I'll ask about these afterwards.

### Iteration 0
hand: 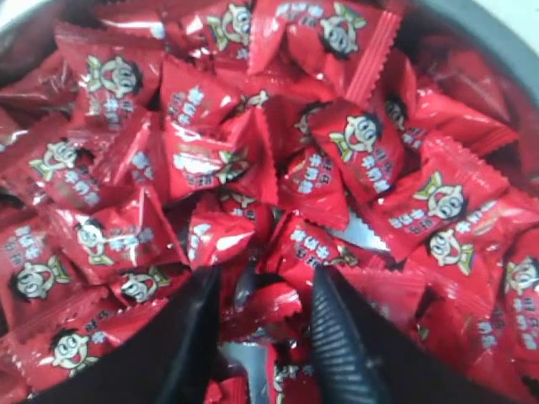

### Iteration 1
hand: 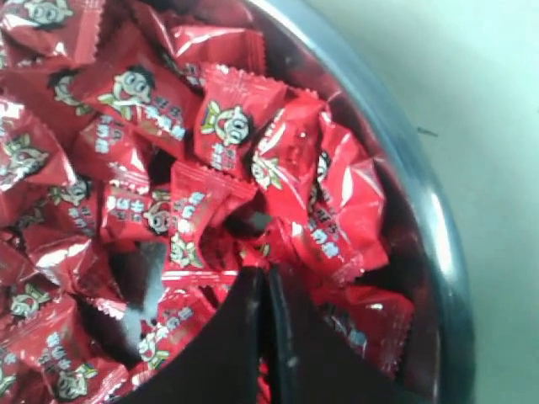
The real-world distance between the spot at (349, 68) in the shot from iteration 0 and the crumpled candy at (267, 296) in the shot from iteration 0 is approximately 72 mm.
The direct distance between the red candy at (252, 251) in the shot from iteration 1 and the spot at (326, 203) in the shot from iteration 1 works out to 28 mm.
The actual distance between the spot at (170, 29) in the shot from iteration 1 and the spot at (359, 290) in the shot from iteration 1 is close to 97 mm.
